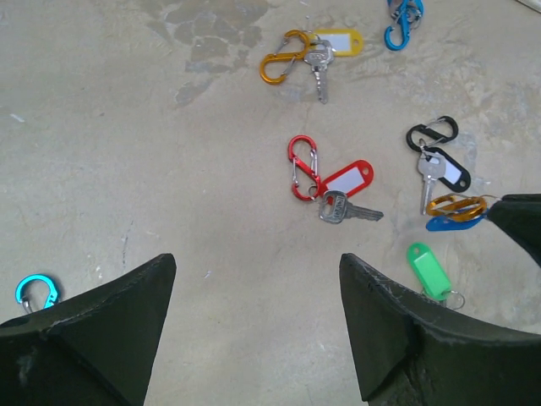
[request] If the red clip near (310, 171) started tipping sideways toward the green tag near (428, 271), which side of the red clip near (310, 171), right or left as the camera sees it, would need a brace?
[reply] right
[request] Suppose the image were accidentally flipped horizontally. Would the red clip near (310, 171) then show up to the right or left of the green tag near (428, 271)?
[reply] right
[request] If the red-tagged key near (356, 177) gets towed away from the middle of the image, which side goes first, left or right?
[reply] right
